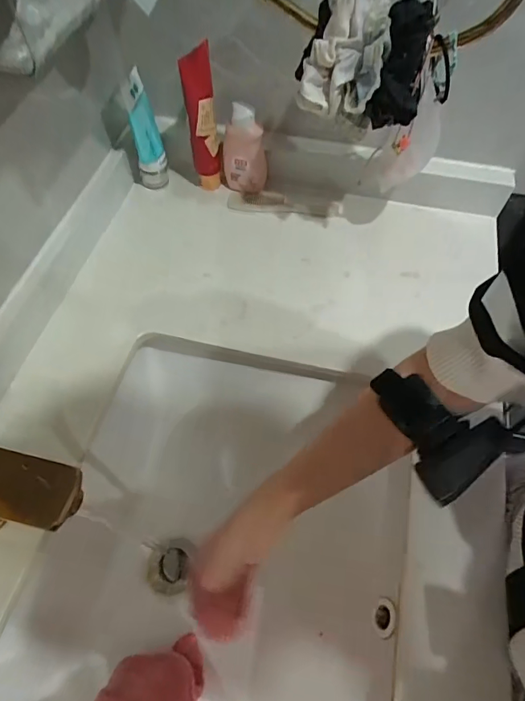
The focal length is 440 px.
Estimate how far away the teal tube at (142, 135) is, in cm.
55.4
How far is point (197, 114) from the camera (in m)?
0.52
